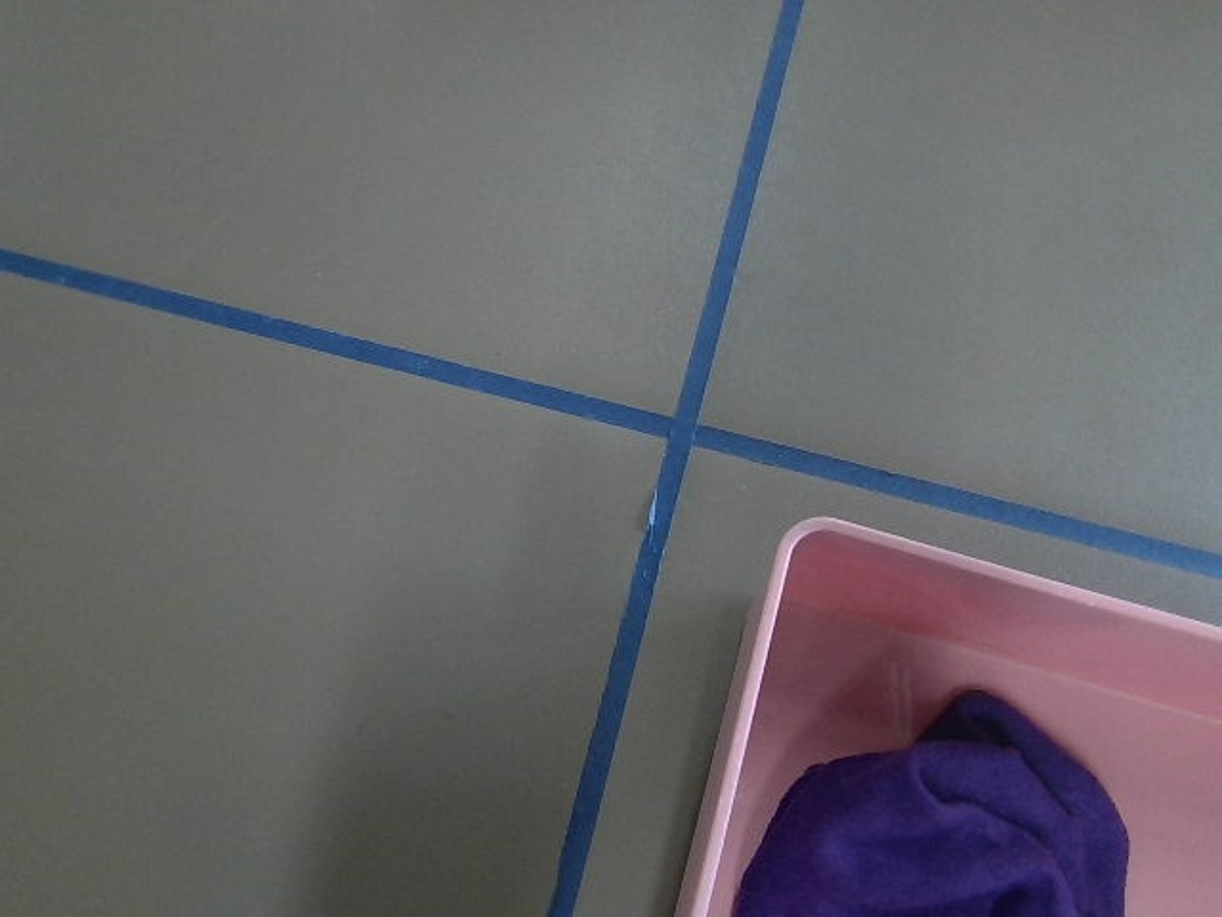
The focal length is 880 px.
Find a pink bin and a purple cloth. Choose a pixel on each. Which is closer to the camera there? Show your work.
Pink bin: at (875, 625), depth ~ 36.0 cm
Purple cloth: at (974, 822), depth ~ 30.8 cm
Depths: 30.8 < 36.0
Closer: purple cloth
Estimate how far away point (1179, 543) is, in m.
0.373
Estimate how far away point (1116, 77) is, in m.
0.436
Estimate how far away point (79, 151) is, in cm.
42.0
